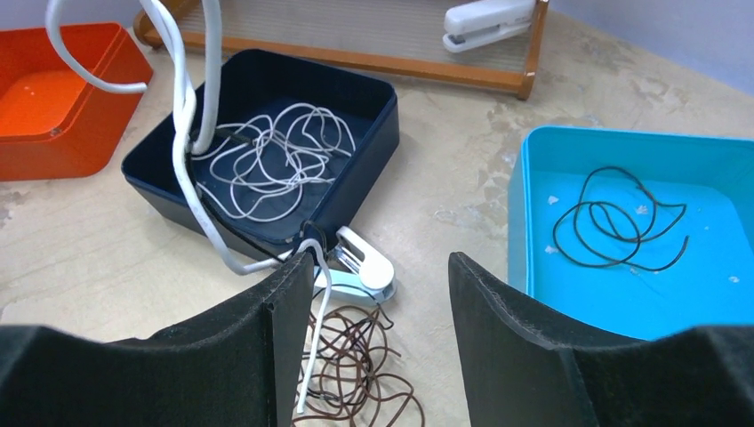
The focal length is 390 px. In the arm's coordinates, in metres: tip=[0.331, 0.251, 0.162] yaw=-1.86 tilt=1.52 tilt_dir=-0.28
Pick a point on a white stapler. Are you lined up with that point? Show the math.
White stapler: at (362, 286)
Going straight down, the gripper lands at: (399, 366)
Gap right in the image: about -0.024 m
Gap up in the image: about 0.050 m
Image right, in the arm's axes = (cos(yaw), sin(yaw)) = (cos(-1.86), sin(-1.86)) = (-0.285, -0.958)
Image up, in the arm's axes = (-sin(yaw), cos(yaw)) = (0.958, -0.285)
Move = gap right * image right + gap up * image up = -0.024 * (-0.285, -0.958) + 0.050 * (0.958, -0.285) = (0.055, 0.009) m
Goal = tip + move = (0.331, 0.251) + (0.055, 0.009) = (0.386, 0.260) m
Length of the move = sqrt(0.055^2 + 0.009^2) = 0.056 m
Lined up (within 0.02 m)? 0.056 >= 0.02, so no
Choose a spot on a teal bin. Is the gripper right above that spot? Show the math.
Teal bin: at (639, 302)
Going straight down, the gripper lands at: (399, 366)
Gap right in the image: about 0.178 m
Gap up in the image: about 0.039 m
Image right, in the arm's axes = (cos(yaw), sin(yaw)) = (cos(-1.86), sin(-1.86)) = (-0.285, -0.958)
Image up, in the arm's axes = (-sin(yaw), cos(yaw)) = (0.958, -0.285)
Move = gap right * image right + gap up * image up = 0.178 * (-0.285, -0.958) + 0.039 * (0.958, -0.285) = (-0.013, -0.182) m
Goal = tip + move = (0.331, 0.251) + (-0.013, -0.182) = (0.318, 0.069) m
Length of the move = sqrt((-0.013)^2 + (-0.182)^2) = 0.182 m
Lined up (within 0.02 m)? 0.182 >= 0.02, so no
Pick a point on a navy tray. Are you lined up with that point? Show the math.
Navy tray: at (270, 80)
Going straight down, the gripper lands at: (399, 366)
Gap right in the image: about -0.132 m
Gap up in the image: about 0.296 m
Image right, in the arm's axes = (cos(yaw), sin(yaw)) = (cos(-1.86), sin(-1.86)) = (-0.285, -0.958)
Image up, in the arm's axes = (-sin(yaw), cos(yaw)) = (0.958, -0.285)
Move = gap right * image right + gap up * image up = -0.132 * (-0.285, -0.958) + 0.296 * (0.958, -0.285) = (0.321, 0.042) m
Goal = tip + move = (0.331, 0.251) + (0.321, 0.042) = (0.652, 0.293) m
Length of the move = sqrt(0.321^2 + 0.042^2) = 0.324 m
Lined up (within 0.02 m)? 0.324 >= 0.02, so no
